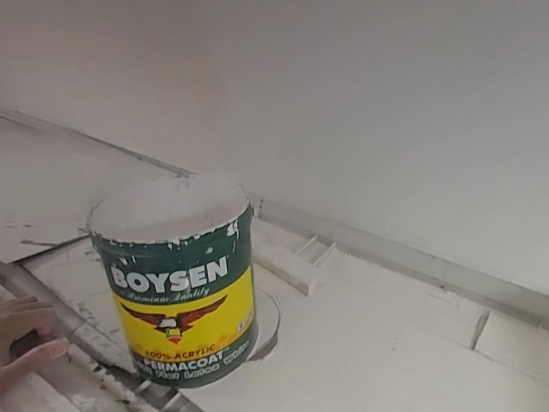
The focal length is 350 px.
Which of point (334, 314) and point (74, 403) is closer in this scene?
point (74, 403)

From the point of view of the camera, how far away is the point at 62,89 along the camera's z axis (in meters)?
0.94

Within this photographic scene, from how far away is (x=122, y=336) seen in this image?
494 millimetres

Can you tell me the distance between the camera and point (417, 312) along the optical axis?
1.777 feet

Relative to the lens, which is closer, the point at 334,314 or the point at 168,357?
the point at 168,357

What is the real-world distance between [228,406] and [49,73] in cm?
85.4

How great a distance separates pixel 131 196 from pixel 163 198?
0.04 metres

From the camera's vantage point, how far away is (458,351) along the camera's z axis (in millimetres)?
471

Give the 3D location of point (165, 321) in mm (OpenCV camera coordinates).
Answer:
(-111, 119, 374)

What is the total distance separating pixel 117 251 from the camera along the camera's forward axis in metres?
0.34

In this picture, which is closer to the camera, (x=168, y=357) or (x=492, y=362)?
(x=168, y=357)

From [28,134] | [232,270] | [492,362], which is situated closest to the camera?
[232,270]

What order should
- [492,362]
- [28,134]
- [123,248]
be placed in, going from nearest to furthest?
1. [123,248]
2. [492,362]
3. [28,134]

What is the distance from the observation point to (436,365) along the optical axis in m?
0.44

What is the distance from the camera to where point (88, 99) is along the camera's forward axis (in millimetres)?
972

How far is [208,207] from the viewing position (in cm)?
51.4

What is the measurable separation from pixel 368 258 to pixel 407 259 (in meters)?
0.08

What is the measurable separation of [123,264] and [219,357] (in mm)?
163

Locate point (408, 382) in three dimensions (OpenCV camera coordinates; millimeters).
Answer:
(165, 217, 420)

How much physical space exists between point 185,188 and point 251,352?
23.1 cm

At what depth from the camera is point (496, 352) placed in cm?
47.2

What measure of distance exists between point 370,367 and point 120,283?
0.31 m

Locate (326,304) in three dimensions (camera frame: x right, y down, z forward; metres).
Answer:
(0.082, 0.152, 0.536)
